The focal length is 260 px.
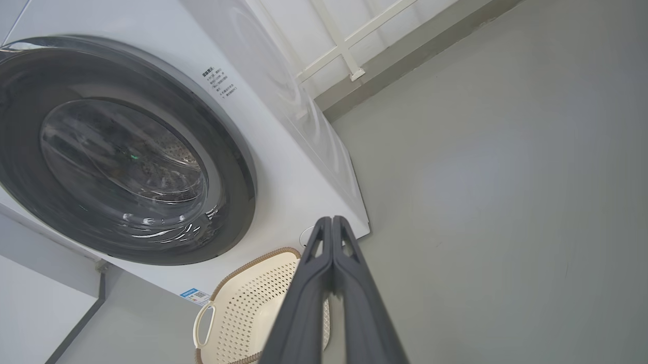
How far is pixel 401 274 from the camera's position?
51.0 cm

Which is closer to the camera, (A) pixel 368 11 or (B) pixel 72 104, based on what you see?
(B) pixel 72 104

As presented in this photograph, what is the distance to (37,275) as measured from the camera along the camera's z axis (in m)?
1.22

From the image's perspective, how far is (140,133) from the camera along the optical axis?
43.8cm

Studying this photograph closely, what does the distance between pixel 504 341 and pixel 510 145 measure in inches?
16.21

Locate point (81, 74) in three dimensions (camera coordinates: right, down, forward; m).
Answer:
(-0.326, -0.146, 0.326)

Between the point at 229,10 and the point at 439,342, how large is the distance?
0.67 meters

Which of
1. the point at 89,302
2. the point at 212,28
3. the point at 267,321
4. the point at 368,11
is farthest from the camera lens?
the point at 89,302

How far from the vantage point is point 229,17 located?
43.1 centimetres

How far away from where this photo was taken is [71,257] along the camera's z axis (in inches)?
56.99

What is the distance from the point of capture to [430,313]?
1.414 ft

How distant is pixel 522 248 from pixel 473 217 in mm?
102

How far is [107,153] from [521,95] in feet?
3.15

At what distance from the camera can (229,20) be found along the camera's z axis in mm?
425

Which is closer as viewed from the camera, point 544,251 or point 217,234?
point 544,251

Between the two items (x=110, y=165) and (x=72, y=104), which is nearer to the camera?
(x=72, y=104)

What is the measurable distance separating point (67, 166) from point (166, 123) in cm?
26.1

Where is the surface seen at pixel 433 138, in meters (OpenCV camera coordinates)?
(0.317, -0.127, 0.739)

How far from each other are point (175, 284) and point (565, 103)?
1.06m

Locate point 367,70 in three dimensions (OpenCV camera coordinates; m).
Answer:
(0.200, -0.517, 1.182)

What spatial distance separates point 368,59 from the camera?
1.21 meters

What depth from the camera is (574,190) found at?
0.43m

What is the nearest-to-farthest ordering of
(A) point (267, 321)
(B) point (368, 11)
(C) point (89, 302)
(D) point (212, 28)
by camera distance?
(D) point (212, 28)
(A) point (267, 321)
(B) point (368, 11)
(C) point (89, 302)
